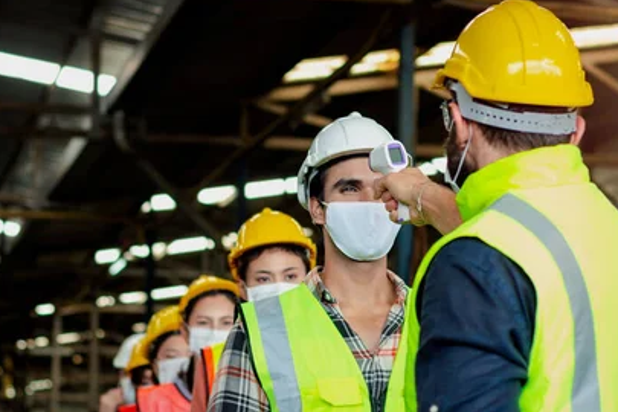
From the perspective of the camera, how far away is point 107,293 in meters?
25.4

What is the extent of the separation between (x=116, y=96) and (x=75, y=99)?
8.78ft

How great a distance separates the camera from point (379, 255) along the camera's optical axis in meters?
3.23

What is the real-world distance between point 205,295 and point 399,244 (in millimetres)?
2879

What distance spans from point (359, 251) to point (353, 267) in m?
0.05

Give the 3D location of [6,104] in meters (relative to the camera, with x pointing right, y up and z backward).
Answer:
(-3.09, 1.04, -12.50)

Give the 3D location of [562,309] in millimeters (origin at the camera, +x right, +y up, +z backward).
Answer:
(390, -159, -1903)

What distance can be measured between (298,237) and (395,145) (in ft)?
6.86

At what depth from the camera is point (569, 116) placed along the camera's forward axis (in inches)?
83.5

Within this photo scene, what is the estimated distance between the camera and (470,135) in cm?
212

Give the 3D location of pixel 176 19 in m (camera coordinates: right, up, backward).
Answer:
(-1.09, 1.53, -10.05)

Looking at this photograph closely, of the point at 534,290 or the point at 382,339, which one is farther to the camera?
the point at 382,339

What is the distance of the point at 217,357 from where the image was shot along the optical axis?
3743 millimetres

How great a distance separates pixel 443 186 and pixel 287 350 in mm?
780

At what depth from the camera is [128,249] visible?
18.2m

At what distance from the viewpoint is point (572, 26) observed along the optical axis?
1210 centimetres

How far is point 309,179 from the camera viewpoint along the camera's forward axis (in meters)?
3.50

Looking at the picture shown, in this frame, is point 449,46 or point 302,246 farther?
point 449,46

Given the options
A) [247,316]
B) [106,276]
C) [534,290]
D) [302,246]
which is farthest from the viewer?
[106,276]

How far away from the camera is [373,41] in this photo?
9262 mm

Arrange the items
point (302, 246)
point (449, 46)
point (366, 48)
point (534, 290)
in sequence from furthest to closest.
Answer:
point (449, 46) > point (366, 48) > point (302, 246) > point (534, 290)

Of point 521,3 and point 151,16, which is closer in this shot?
point 521,3

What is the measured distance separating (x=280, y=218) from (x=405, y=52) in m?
4.28
